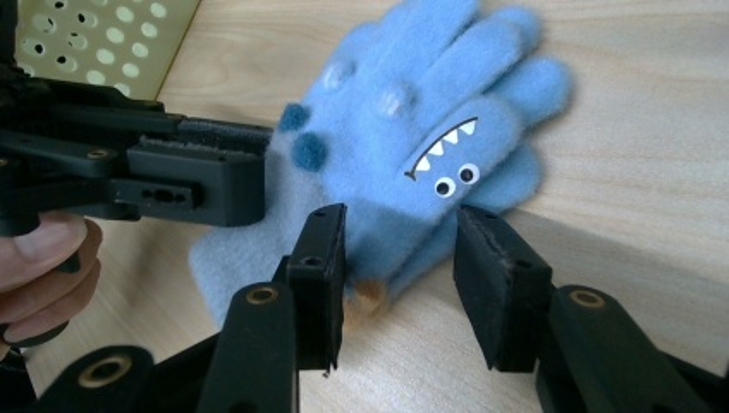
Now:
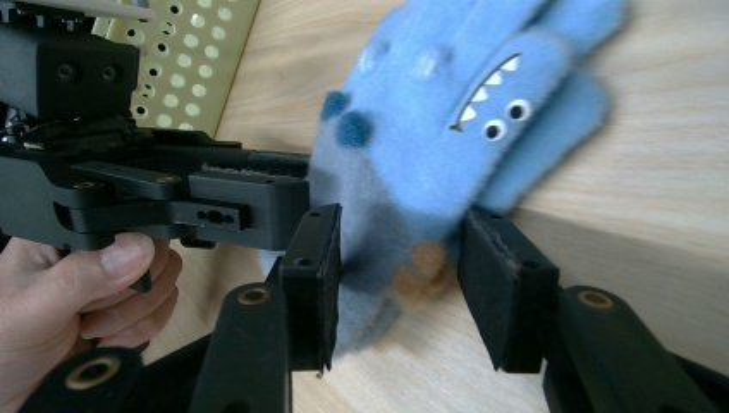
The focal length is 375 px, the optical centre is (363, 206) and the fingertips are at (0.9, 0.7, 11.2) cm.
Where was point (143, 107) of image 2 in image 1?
[66, 58]
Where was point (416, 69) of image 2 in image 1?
[381, 104]
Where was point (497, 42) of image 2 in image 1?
[459, 98]
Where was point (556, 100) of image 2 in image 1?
[501, 169]
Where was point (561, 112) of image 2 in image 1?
[503, 177]
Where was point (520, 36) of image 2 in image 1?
[480, 99]
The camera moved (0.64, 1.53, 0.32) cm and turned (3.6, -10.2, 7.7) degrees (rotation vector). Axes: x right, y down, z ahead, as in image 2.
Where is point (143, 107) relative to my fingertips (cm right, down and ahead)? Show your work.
Same point in image 1: (66, 58)
Lens distortion: small
Corrected for the turn = (66, 58) rotated by (-3.6, 10.2, -7.7) degrees = (153, 131)
Parallax in y = 131 - 107 = 24 px
Pixels from centre = 131 - 206 = -75 px
Depth = (focal length × move down - pixels from centre × move ahead) / parallax = (375 × 1.53 - (-75) × 0.32) / 24 = (573.75 - (-24)) / 24 = 597.75 / 24 = 24.9 cm
Right of the camera ≈ -14.8 cm
Down from the camera ≈ -6.6 cm
From the fingertips = (right, down, depth) - fingertips = (-14.8, -6.6, 24.9) - (0.9, 0.7, 11.2) = (-15.7, -7.3, 13.7) cm
Would closing now pinch that exact spot? no
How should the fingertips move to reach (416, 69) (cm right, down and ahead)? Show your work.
Same point in image 1: (381, 104)
Lens distortion: small
Corrected for the turn = (381, 104) rotated by (-3.6, 10.2, -7.7) degrees = (436, 121)
Parallax in y = 121 - 69 = 52 px
Pixels from centre = 121 - 206 = -85 px
Depth = (focal length × move down - pixels from centre × move ahead) / parallax = (375 × 1.53 - (-85) × 0.32) / 52 = (573.75 - (-27.2)) / 52 = 600.95 / 52 = 11.6 cm
Right of the camera = (x - centre x) × depth / focal length = (416 - 363) × 11.6 / 375 = 1.6 cm
Down from the camera = (y - centre y) × depth / focal length = (69 - 206) × 11.6 / 375 = -4.2 cm
From the fingertips = (right, down, depth) - fingertips = (1.6, -4.2, 11.6) - (0.9, 0.7, 11.2) = (0.7, -4.9, 0.4) cm
Would closing now pinch that exact spot? no
